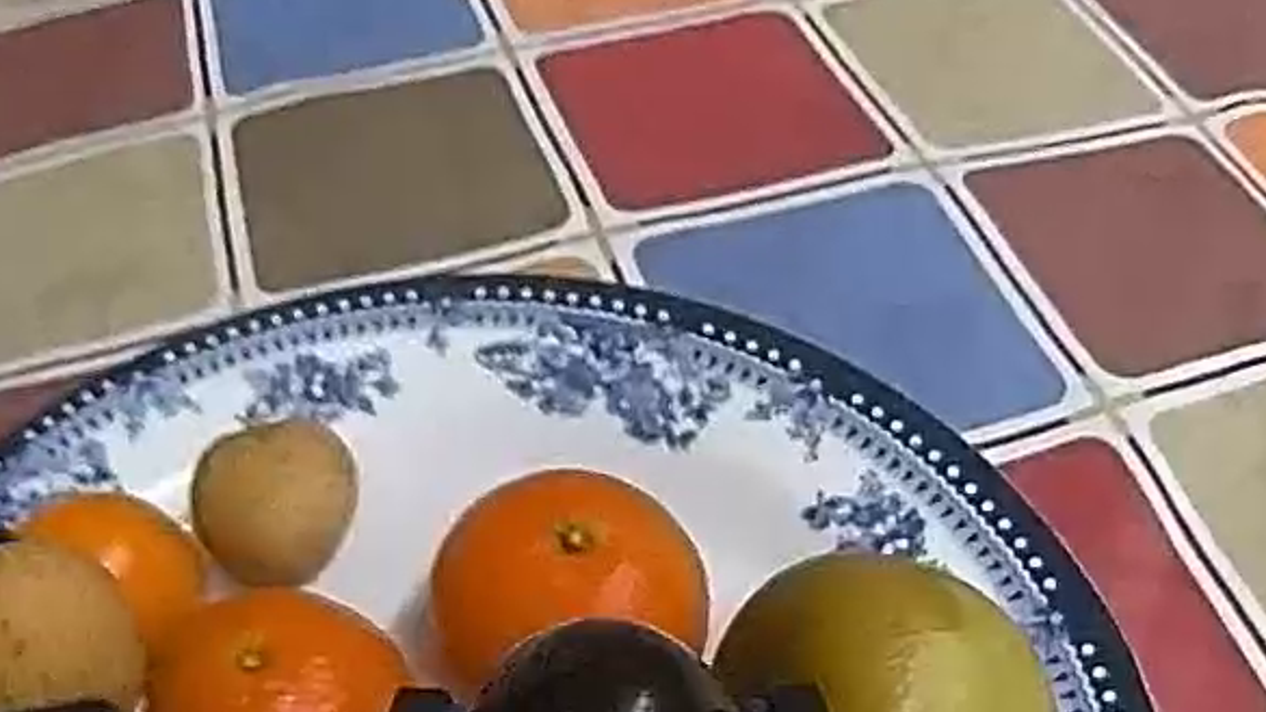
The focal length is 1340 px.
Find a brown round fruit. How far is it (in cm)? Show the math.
Pixel: (278, 494)
Opposite edges: (191, 503), (355, 503)
Size in the image = 355 - 191 = 164 px
True size ≈ 2.7 cm
Distance = focal length × true size / size in the image = 1340 × 2.7 / 164 = 22.1 cm
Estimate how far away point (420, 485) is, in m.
0.23
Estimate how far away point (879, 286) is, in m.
0.27
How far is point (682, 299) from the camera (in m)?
0.24
